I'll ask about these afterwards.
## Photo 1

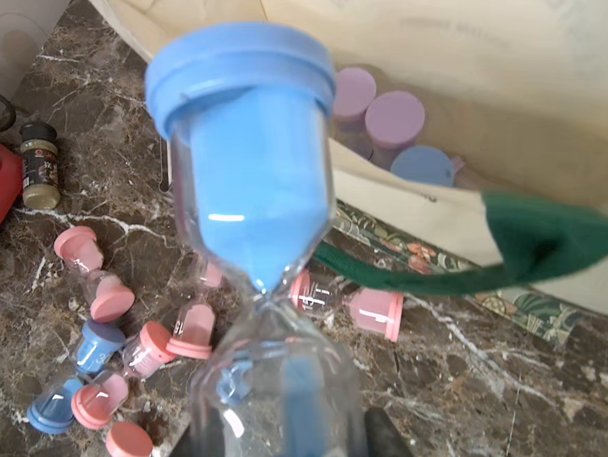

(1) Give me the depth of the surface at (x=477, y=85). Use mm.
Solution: approx. 279mm
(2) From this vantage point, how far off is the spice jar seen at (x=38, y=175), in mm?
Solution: approx. 423mm
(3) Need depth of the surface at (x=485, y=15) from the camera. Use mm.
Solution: approx. 236mm
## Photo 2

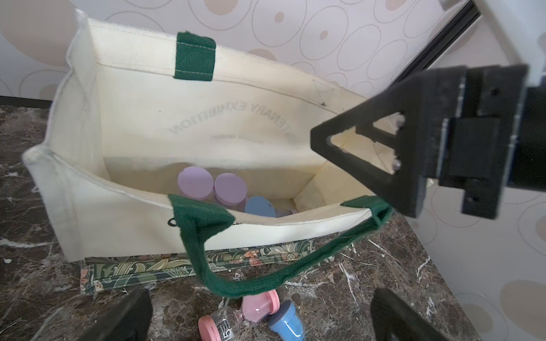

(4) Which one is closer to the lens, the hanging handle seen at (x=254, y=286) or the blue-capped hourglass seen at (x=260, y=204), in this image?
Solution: the hanging handle
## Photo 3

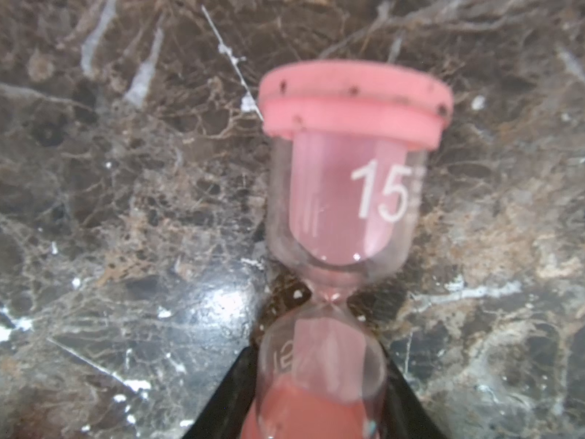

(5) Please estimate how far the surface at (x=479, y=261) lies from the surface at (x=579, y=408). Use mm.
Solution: approx. 79mm
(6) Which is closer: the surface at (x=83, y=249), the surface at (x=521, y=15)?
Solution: the surface at (x=521, y=15)
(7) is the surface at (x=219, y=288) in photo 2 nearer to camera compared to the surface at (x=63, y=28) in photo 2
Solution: yes
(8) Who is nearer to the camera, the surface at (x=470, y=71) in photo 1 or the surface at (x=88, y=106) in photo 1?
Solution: the surface at (x=470, y=71) in photo 1
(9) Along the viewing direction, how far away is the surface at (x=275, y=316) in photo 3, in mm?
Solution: approx. 95mm
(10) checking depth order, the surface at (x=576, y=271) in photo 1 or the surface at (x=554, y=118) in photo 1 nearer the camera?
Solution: the surface at (x=576, y=271) in photo 1
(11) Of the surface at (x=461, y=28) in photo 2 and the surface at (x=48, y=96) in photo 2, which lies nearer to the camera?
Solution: the surface at (x=48, y=96) in photo 2
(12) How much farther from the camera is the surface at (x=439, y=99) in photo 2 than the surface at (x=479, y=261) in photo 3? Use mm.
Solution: 21mm
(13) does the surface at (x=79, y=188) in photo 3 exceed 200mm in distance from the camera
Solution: no
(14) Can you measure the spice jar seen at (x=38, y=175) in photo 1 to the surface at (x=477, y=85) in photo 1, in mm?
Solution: approx. 492mm
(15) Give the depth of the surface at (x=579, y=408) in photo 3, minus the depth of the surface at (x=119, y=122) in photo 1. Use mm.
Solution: -371mm
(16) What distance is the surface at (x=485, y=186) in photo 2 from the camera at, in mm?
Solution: approx. 110mm
